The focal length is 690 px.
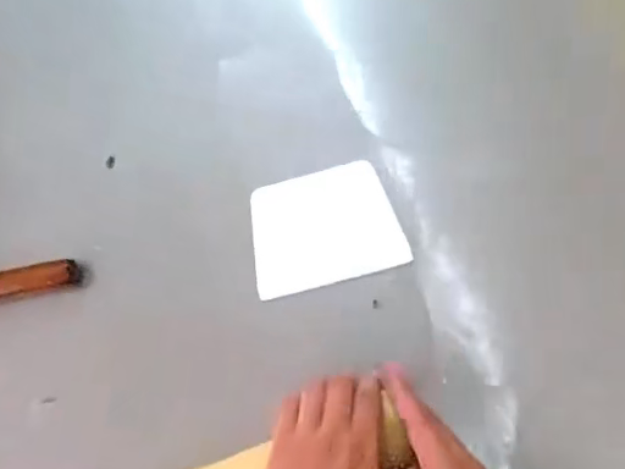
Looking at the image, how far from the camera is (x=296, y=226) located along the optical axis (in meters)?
0.606

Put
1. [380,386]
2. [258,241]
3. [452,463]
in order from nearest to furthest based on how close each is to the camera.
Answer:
1. [452,463]
2. [380,386]
3. [258,241]

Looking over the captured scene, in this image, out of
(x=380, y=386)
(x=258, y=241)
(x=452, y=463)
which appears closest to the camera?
(x=452, y=463)

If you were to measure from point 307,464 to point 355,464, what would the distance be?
35 millimetres

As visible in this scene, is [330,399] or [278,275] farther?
[278,275]

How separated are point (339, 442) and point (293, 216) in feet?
0.654

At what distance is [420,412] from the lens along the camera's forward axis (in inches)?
20.05

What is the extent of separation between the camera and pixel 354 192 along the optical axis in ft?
1.968

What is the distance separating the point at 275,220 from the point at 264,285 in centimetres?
5.7

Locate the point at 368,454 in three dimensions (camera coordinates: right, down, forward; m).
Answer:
(0.040, 0.160, 0.501)

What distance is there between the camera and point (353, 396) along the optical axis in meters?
0.526

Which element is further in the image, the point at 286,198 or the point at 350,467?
the point at 286,198

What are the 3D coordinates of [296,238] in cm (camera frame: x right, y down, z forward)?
(-1.4, 0.4, 60.5)

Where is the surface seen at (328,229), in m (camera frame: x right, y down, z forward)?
(0.014, -0.005, 0.602)

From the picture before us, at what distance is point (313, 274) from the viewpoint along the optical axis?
1.968 ft

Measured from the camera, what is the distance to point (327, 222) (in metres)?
0.602

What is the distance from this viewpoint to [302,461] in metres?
0.500

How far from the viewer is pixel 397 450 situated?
1.723 ft

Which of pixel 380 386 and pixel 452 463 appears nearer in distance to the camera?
pixel 452 463

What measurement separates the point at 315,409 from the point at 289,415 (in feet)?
0.075

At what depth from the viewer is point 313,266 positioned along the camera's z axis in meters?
0.601

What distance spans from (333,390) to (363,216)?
153 millimetres

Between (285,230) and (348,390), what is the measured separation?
0.155m
